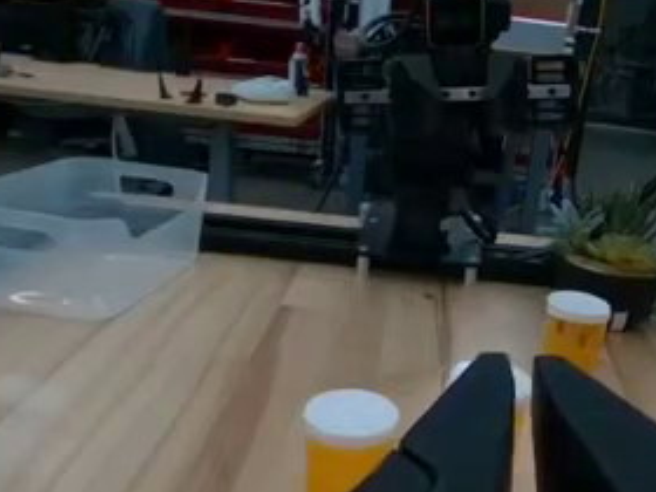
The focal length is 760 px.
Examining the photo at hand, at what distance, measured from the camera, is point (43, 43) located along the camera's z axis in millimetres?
2857

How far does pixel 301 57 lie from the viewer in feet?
7.760

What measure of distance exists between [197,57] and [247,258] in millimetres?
3066

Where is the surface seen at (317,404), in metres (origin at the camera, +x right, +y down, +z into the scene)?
(-0.004, 0.077, 0.373)

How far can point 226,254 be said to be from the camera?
0.780 meters

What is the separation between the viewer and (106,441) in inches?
17.91

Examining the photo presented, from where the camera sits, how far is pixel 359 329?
0.618 m

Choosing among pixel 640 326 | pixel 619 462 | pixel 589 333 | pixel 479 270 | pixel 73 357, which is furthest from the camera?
pixel 479 270

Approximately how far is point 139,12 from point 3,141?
4.635ft

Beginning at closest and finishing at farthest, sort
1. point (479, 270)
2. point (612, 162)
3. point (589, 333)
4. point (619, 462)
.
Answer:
point (619, 462), point (589, 333), point (479, 270), point (612, 162)

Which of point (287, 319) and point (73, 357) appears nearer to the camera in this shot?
point (73, 357)

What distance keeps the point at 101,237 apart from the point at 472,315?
0.306 meters

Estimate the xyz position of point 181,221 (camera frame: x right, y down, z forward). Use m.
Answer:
(-0.123, -0.021, 0.693)

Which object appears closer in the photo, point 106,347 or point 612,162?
point 106,347

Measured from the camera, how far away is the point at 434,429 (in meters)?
0.078

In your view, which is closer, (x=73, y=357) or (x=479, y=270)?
(x=73, y=357)

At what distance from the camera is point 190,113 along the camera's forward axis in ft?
6.430

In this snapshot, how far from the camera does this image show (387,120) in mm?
589

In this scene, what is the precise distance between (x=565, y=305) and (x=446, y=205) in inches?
9.63

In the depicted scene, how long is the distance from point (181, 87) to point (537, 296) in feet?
5.703

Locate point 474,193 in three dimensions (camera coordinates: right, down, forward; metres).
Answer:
(0.146, -0.052, 0.740)

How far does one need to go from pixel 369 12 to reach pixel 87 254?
71.56 inches

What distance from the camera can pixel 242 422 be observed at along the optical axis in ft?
1.568
